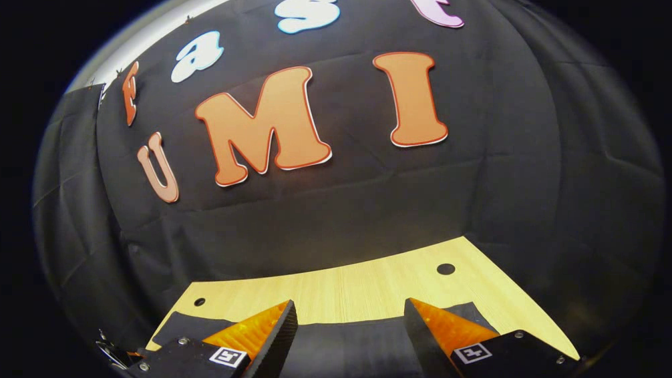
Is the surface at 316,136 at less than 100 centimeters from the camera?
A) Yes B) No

A) Yes

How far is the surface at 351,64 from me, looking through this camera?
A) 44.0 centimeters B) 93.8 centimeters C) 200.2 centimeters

A) 44.0 centimeters

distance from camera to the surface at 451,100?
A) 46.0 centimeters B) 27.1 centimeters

A) 46.0 centimeters

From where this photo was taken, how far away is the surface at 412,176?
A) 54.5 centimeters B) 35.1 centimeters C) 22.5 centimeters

A) 54.5 centimeters

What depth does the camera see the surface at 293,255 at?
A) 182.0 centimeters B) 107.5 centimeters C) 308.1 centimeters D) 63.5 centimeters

D) 63.5 centimeters

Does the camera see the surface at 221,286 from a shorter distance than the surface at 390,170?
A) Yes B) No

B) No

